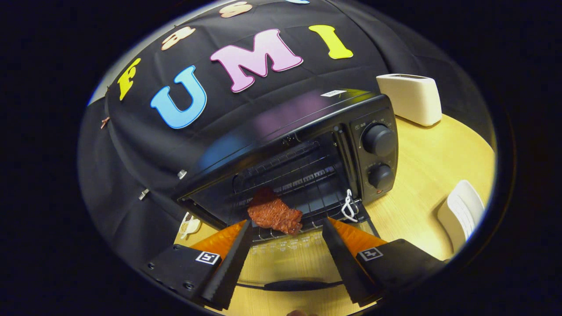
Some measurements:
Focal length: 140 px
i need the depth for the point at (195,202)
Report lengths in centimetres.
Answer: The camera depth at the point at (195,202) is 19.7 cm.
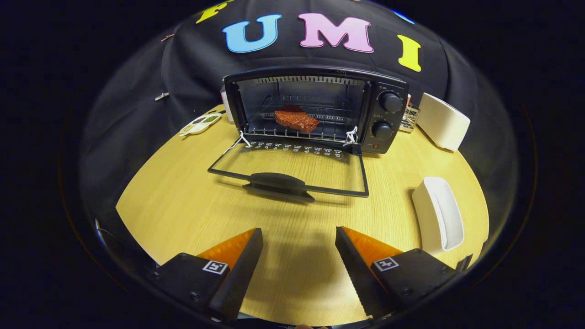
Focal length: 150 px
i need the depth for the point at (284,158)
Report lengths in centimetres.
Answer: The camera depth at the point at (284,158) is 29.9 cm.
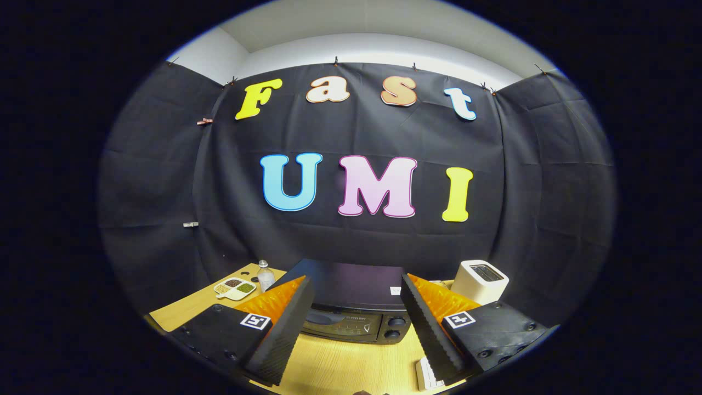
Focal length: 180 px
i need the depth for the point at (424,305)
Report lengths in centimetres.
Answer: The camera depth at the point at (424,305) is 9.0 cm.
